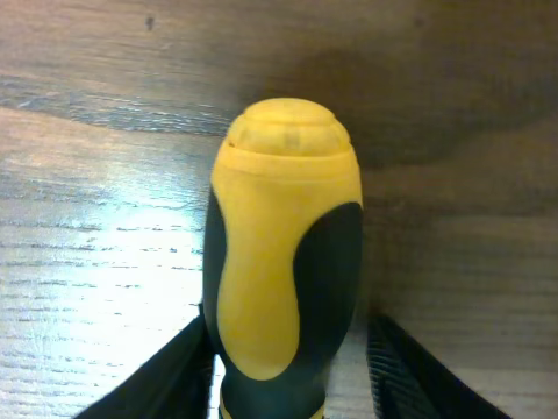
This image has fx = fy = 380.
Need depth of the white glare @ (72,221) from the camera. Answer in meters. Format: JSON
=> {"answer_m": 0.093}
Need depth of point (484,324) from the camera. Answer in meters. Format: JSON
=> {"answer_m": 0.095}
Need depth of point (419,43) from the camera. Answer in meters. Format: JSON
=> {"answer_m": 0.078}
Need depth of point (405,292) from the camera. Answer in meters. Format: JSON
=> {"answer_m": 0.093}
Need depth of point (27,128) from the camera. Answer in meters. Format: JSON
=> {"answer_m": 0.087}
